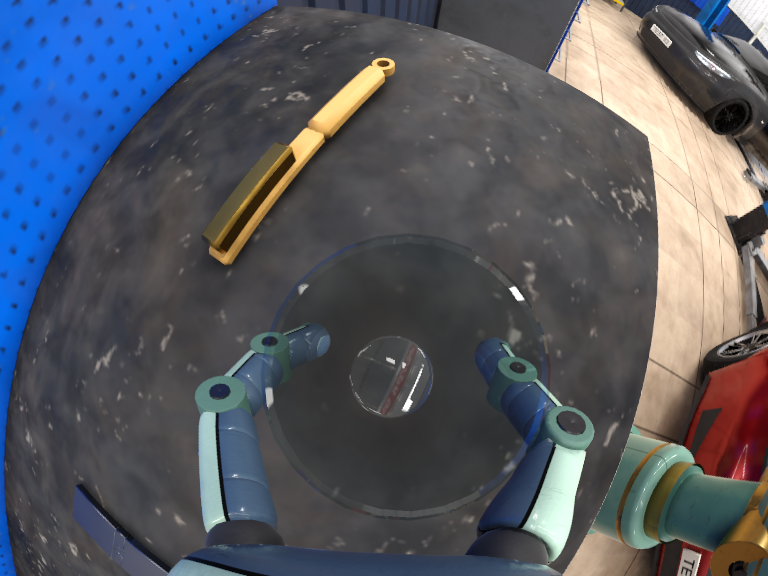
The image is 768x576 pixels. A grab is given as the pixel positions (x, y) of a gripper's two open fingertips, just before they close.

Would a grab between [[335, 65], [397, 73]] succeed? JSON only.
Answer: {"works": false, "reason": "off_balance"}

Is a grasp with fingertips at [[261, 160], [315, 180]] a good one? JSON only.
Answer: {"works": true}

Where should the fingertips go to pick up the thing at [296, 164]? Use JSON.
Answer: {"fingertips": [[295, 133], [335, 149]]}

